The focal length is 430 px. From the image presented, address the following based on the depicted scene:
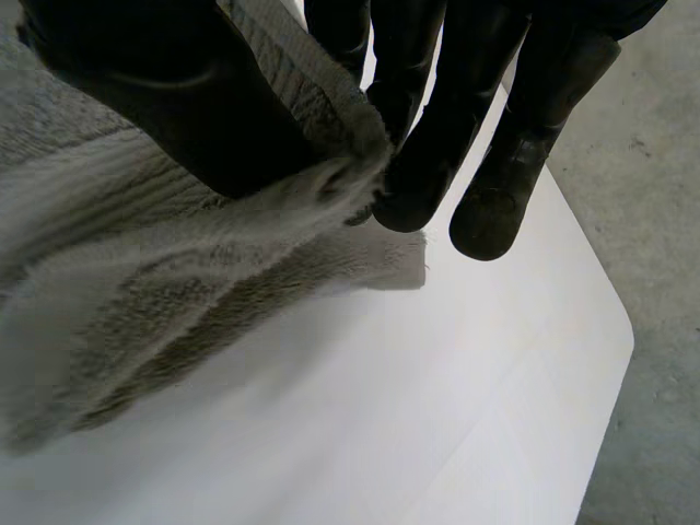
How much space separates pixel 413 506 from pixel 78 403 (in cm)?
18.4

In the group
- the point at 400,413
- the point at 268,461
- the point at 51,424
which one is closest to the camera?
the point at 51,424

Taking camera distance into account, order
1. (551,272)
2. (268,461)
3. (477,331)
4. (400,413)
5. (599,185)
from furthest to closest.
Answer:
(599,185) → (551,272) → (477,331) → (400,413) → (268,461)

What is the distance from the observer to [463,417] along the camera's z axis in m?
0.296

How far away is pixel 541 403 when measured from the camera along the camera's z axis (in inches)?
14.52

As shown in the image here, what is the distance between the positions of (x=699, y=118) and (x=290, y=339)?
0.552 m

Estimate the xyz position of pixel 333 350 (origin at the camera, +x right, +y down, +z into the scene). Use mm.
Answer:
(-7, 52, 245)

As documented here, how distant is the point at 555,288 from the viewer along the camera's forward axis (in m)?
0.467

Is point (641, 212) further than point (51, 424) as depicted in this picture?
Yes

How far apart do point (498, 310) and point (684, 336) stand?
1.255ft

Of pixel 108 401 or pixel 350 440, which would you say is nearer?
pixel 108 401

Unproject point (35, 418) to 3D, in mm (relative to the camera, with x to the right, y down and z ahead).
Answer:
(-109, 56, 150)

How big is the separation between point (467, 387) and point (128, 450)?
22.5 cm

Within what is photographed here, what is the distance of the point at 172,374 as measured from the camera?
0.606 feet

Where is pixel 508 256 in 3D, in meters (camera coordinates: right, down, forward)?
(0.158, -0.002, 0.421)

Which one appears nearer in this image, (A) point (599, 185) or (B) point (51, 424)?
(B) point (51, 424)

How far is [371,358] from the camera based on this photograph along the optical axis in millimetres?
262

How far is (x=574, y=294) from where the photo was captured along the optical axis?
49.8 cm

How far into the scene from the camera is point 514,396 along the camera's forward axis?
1.130 ft

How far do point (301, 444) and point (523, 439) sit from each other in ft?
0.677

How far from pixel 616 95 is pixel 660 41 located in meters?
0.067

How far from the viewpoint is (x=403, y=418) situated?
0.261 meters

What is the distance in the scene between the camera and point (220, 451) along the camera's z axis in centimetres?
18.7
